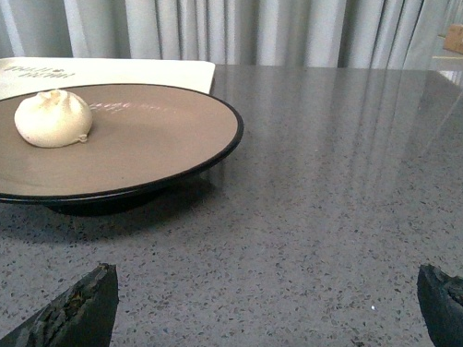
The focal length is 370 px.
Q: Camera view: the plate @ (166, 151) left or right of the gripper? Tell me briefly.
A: From what I can see, left.
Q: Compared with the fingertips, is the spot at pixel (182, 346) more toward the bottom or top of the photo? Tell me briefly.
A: The spot at pixel (182, 346) is nearer the bottom of the photo than the fingertips.
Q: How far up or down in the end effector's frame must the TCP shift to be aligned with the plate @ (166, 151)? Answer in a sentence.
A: Move the gripper 0.049 m down.
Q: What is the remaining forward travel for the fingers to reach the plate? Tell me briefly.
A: Estimated 0.195 m.
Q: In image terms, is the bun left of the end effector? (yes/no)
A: yes
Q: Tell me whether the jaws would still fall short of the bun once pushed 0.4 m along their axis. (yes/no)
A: no
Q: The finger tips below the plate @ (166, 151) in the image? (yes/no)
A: Yes.
